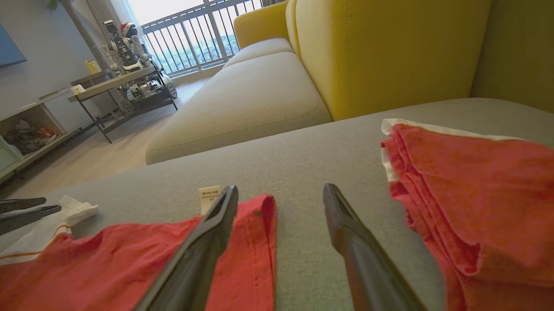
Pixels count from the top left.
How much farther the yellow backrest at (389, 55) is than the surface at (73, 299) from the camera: 196mm.
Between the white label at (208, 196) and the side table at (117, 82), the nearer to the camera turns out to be the white label.
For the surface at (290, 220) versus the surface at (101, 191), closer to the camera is the surface at (290, 220).
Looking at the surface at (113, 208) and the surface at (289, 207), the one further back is the surface at (113, 208).
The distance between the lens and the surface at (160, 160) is 610mm.
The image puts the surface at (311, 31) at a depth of 652mm.
